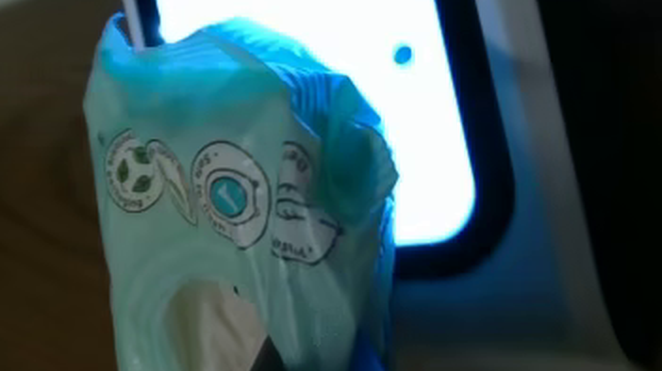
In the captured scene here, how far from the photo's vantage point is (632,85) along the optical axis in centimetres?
14.9

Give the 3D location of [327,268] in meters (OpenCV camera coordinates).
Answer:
(-0.001, 0.011, 0.079)

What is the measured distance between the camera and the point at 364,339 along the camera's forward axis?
8.0 centimetres

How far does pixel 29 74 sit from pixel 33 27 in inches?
1.21

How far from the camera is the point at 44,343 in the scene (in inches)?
11.17

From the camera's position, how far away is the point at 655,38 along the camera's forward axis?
148 mm

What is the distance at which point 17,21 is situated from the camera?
1.187 feet

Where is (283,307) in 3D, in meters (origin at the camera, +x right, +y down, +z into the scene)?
(-0.006, 0.015, 0.078)

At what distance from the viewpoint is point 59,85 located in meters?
0.316

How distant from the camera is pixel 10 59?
1.177 feet

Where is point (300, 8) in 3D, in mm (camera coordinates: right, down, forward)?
(-6, -35, 119)

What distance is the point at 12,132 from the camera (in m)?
0.340

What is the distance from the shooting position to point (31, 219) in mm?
310
